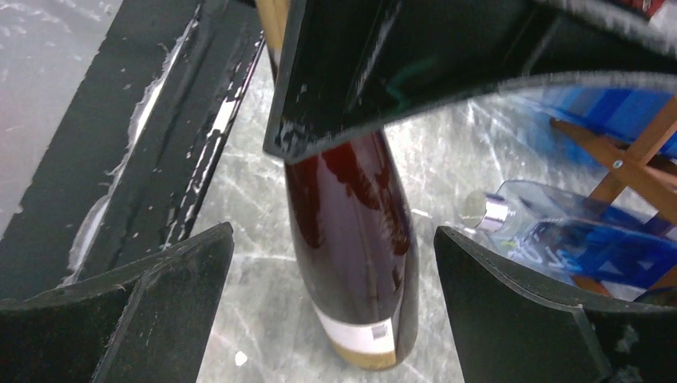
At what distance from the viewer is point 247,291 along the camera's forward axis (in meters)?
0.298

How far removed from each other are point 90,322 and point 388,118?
9.0 centimetres

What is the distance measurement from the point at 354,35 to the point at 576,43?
2.15 inches

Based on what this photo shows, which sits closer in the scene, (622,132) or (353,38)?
(353,38)

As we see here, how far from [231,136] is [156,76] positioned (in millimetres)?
79

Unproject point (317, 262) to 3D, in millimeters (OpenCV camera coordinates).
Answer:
(-14, 39, 183)

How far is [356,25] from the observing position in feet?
0.303

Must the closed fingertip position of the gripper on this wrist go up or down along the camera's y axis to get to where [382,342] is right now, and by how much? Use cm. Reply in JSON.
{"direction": "down", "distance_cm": 8.0}

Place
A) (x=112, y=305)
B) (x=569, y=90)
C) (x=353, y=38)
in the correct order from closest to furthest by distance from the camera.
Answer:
(x=112, y=305), (x=353, y=38), (x=569, y=90)

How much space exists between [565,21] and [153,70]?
1.035 ft

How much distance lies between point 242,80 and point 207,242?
0.241m

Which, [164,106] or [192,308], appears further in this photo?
[164,106]

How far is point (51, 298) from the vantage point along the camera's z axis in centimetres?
7.4

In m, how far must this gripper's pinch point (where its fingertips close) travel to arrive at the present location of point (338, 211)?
0.017

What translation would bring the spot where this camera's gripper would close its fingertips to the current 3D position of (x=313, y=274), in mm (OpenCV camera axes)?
(-11, 27, 40)

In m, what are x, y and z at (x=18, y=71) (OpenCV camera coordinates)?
(-0.256, -0.093, 0.270)

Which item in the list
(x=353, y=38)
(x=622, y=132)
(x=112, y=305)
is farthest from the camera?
(x=622, y=132)

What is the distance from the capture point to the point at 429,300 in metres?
0.349

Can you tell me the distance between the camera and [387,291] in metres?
0.195

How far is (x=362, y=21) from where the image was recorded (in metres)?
0.092

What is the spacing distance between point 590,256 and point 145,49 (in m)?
0.453

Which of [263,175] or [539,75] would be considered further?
[263,175]

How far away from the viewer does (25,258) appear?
0.252 meters

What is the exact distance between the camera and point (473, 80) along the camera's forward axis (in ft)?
0.321

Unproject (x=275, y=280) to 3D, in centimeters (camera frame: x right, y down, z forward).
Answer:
(-6.1, 8.0, 30.7)

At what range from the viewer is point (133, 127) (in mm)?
288

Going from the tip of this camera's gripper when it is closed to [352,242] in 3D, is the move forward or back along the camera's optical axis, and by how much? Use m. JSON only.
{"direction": "forward", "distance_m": 0.024}
